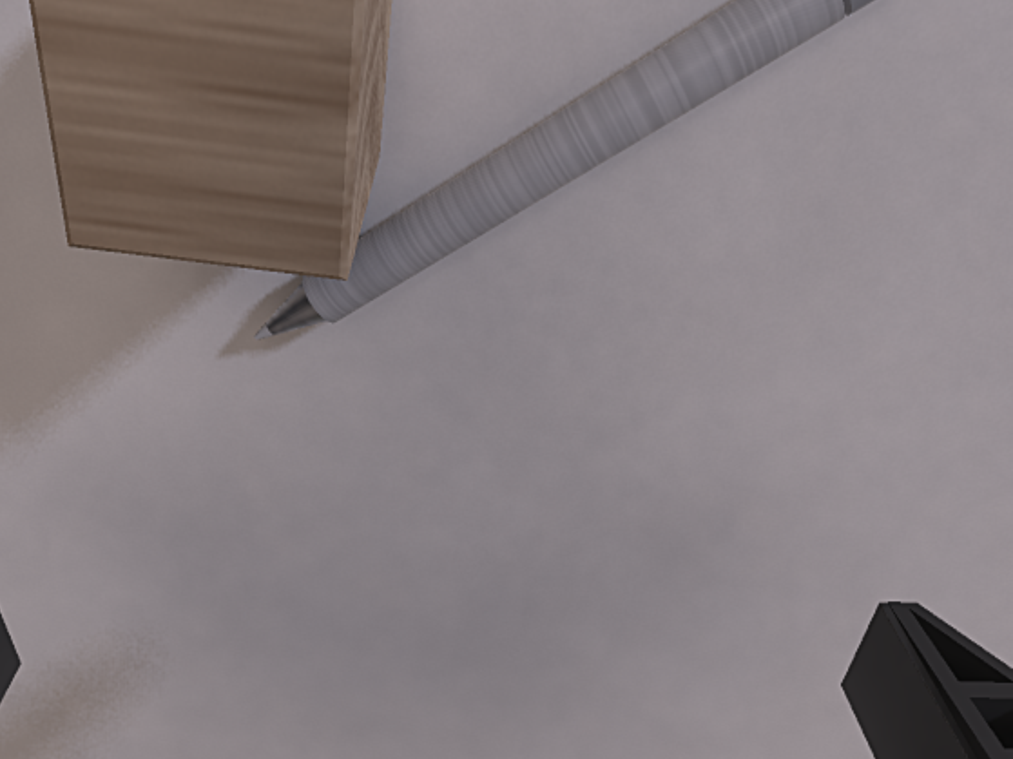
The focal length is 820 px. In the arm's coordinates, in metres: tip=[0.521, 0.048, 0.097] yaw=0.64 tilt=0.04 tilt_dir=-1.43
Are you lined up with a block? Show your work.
Block: pixel (216, 118)
Spot straight below the gripper: (446, 292)
Offset right in the image: about -0.027 m
Offset up in the image: about 0.049 m
Image right, in the arm's axes = (cos(yaw), sin(yaw)) = (cos(0.64), sin(0.64)) = (0.802, 0.597)
Image up, in the arm's axes = (-sin(yaw), cos(yaw)) = (-0.597, 0.802)
Move = offset right * image right + offset up * image up = -0.027 * (0.802, 0.597) + 0.049 * (-0.597, 0.802) = (-0.051, 0.023) m
Goal = tip + move = (0.521, 0.048) + (-0.051, 0.023) = (0.470, 0.071) m
Distance to move = sqrt((-0.051)^2 + 0.023^2) = 0.056 m
Lined up (within 0.02 m)? 0.056 >= 0.02, so no
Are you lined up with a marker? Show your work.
Marker: pixel (578, 140)
Spot straight below the gripper: (446, 292)
Offset right in the image: about 0.022 m
Offset up in the image: about 0.035 m
Image right, in the arm's axes = (cos(yaw), sin(yaw)) = (cos(0.64), sin(0.64)) = (0.802, 0.597)
Image up, in the arm's axes = (-sin(yaw), cos(yaw)) = (-0.597, 0.802)
Move = offset right * image right + offset up * image up = 0.022 * (0.802, 0.597) + 0.035 * (-0.597, 0.802) = (-0.003, 0.041) m
Goal = tip + move = (0.521, 0.048) + (-0.003, 0.041) = (0.518, 0.089) m
Distance to move = sqrt((-0.003)^2 + 0.041^2) = 0.041 m
Lined up (within 0.02 m)? 0.041 >= 0.02, so no
